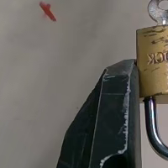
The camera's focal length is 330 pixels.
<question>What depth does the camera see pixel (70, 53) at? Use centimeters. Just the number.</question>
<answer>20.6</answer>
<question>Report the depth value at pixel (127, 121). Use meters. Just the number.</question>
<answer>0.069</answer>
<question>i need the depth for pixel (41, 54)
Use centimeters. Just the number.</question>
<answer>19.5</answer>
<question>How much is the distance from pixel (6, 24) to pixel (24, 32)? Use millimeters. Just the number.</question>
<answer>11</answer>
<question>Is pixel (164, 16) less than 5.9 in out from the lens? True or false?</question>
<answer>True.</answer>
